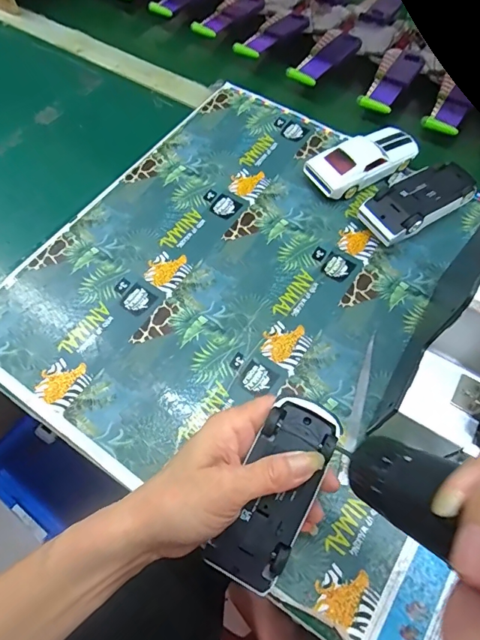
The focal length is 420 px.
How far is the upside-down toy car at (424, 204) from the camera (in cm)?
44.2
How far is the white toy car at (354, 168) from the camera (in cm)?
46.8
